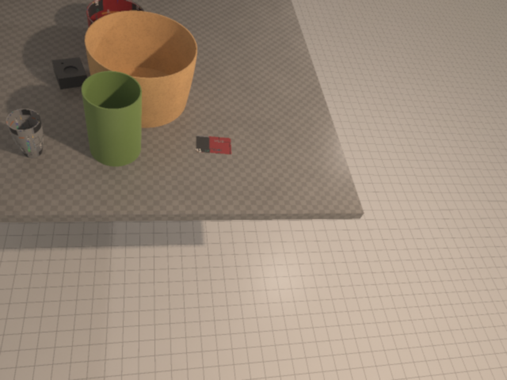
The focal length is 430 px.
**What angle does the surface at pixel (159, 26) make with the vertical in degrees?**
2°

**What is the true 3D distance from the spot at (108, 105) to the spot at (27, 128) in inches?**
6.8 inches

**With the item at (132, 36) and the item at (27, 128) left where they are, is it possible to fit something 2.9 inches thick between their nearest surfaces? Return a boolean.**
true

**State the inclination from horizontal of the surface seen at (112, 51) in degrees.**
85°

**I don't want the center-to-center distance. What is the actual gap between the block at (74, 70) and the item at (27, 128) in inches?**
7.0 inches

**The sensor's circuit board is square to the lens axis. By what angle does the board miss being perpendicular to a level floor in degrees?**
51°

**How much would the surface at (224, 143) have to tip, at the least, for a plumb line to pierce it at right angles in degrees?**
0°

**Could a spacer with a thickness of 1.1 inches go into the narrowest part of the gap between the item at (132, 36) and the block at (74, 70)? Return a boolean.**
false

